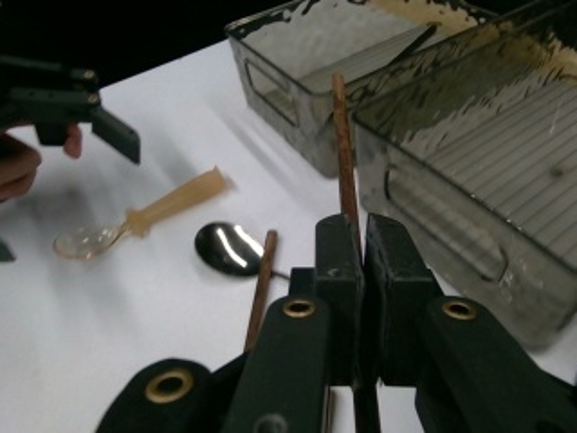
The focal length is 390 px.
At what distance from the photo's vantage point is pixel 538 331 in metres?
0.18

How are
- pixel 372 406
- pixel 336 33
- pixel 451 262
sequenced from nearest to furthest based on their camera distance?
pixel 372 406 → pixel 451 262 → pixel 336 33

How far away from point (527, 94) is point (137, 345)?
368mm

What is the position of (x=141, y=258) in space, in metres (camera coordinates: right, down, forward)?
(-0.105, 0.031, 0.291)

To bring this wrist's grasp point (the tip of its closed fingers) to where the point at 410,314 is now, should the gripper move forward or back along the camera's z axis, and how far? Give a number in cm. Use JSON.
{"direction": "back", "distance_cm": 4.1}

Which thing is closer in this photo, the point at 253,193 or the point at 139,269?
the point at 139,269

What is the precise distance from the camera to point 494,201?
0.27 meters

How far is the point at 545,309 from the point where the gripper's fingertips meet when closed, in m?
0.12

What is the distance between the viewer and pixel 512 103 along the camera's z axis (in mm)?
329

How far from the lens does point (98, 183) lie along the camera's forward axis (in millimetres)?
360

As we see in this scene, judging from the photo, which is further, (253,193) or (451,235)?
(253,193)

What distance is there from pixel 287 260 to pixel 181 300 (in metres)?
0.07

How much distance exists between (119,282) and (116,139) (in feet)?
0.32

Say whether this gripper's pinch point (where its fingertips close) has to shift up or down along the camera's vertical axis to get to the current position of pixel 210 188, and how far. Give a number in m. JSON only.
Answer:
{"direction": "up", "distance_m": 0.029}

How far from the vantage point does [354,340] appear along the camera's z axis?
72 millimetres

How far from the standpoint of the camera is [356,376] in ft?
0.25

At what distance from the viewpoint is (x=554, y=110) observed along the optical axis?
0.32 m

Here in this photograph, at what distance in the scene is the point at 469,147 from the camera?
306 mm

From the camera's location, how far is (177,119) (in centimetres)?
40.6

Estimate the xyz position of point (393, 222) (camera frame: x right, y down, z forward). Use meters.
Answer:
(0.026, 0.002, 0.094)

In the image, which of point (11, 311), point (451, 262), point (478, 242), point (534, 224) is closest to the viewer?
point (478, 242)

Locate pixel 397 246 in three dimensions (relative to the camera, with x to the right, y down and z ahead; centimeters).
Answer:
(2.3, 0.6, 8.2)

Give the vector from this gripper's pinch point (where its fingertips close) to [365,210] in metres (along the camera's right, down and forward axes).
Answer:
(0.039, -0.011, 0.171)

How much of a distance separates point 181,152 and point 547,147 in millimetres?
310

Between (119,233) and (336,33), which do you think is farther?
(336,33)

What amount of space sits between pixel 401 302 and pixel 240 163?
287mm

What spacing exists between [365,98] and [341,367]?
0.23 metres
